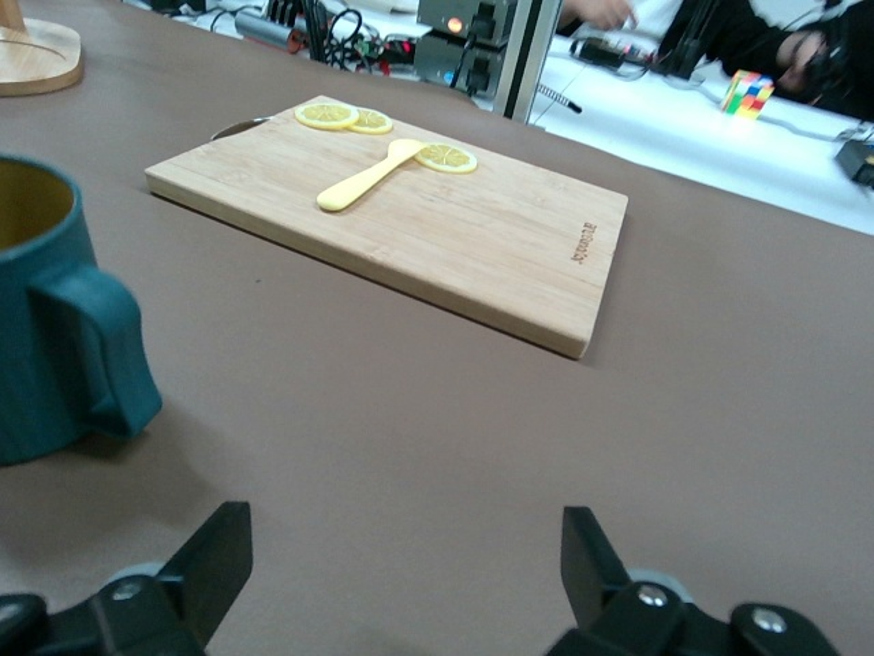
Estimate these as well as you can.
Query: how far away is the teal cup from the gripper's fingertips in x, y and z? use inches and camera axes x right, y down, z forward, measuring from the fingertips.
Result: (-5.1, -1.9, 1.4)
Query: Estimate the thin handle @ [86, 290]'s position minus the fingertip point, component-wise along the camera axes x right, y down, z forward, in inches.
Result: (-4.2, -3.0, 0.4)
